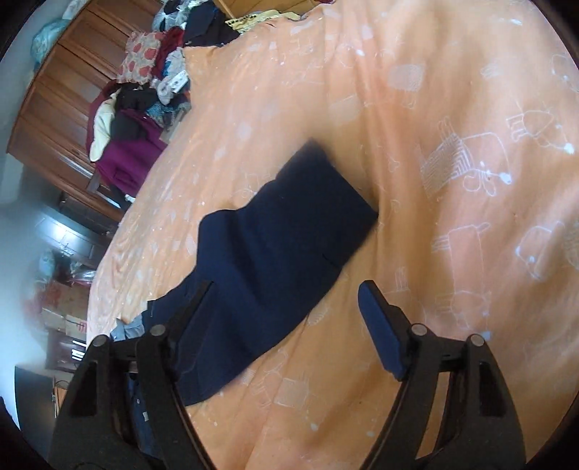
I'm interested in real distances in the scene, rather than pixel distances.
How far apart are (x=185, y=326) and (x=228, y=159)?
0.323 metres

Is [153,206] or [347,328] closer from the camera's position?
[347,328]

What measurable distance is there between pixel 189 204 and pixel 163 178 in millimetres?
457

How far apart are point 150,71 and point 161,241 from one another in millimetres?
1342

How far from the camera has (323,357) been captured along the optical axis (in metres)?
0.173

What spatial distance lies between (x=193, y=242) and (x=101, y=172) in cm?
153.7

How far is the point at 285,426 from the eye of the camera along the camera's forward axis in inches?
6.09

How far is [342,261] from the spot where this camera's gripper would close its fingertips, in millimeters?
76

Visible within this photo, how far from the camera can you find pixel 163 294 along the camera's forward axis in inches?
15.01

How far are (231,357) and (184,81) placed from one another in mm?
1308

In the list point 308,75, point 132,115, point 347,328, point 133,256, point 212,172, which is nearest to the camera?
point 347,328

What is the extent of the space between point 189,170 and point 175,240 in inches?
7.09

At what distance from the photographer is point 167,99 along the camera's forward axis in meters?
1.121

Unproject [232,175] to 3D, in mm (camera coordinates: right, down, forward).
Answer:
(-85, -92, 329)

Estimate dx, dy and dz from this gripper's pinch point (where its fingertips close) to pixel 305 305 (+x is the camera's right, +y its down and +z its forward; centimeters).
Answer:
(1.5, 2.7, 6.6)

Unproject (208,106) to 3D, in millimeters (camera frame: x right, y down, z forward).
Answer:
(-242, -398, 580)

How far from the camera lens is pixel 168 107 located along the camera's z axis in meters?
1.183

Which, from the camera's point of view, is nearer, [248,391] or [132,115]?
[248,391]

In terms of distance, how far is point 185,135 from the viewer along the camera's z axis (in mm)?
766

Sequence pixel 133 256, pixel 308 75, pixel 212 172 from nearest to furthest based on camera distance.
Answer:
pixel 308 75, pixel 212 172, pixel 133 256

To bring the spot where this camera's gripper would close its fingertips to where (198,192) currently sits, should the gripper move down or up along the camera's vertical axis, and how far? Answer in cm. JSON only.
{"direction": "up", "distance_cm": 12.0}

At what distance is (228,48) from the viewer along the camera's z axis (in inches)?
27.43

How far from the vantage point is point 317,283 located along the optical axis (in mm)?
194

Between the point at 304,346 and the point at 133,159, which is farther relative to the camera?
the point at 133,159

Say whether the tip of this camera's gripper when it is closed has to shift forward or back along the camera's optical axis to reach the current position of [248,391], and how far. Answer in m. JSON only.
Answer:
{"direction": "forward", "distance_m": 0.063}

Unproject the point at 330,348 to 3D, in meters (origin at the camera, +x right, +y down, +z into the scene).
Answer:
(0.036, 0.097, 0.173)

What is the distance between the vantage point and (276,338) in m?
0.200
